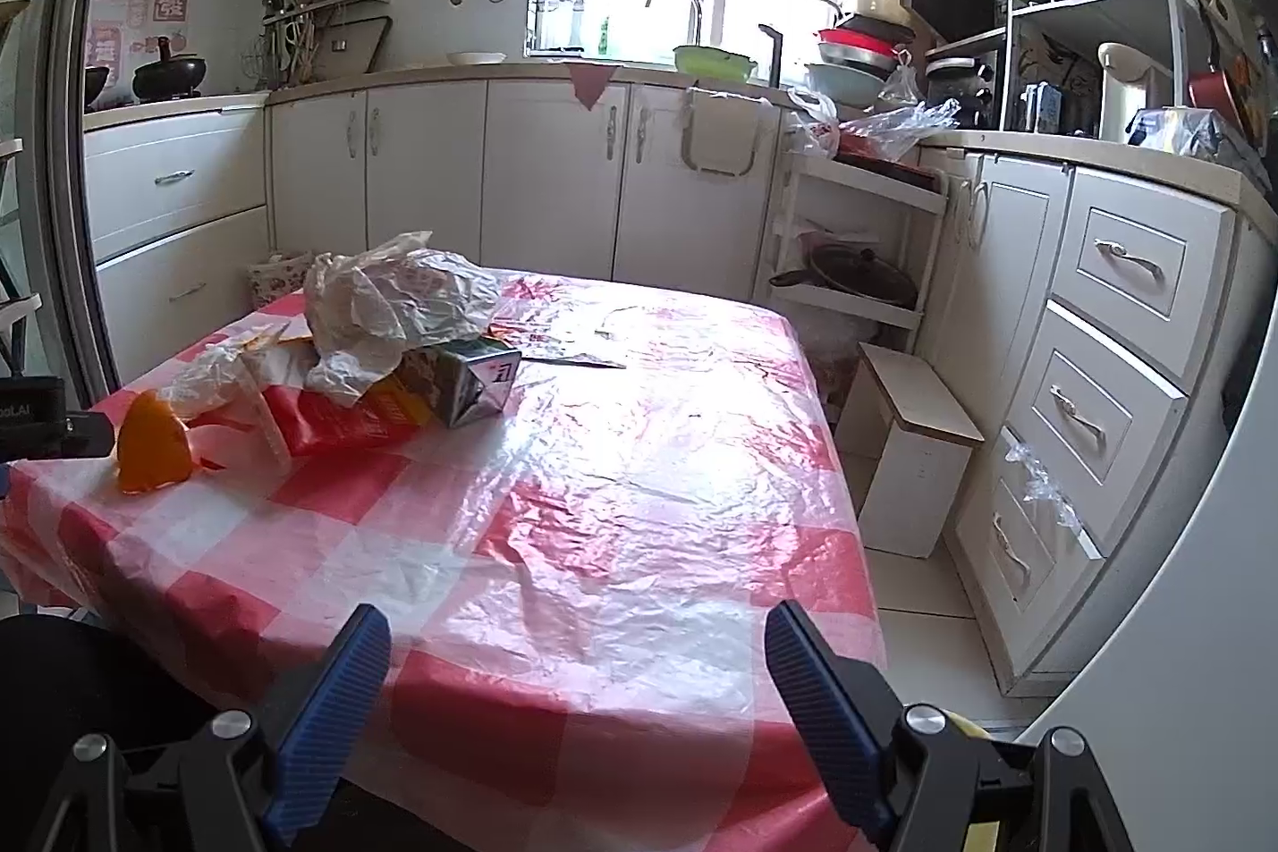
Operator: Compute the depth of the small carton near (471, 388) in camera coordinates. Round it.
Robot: The depth is 0.29 metres.
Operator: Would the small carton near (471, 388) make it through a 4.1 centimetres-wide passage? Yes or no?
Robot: No
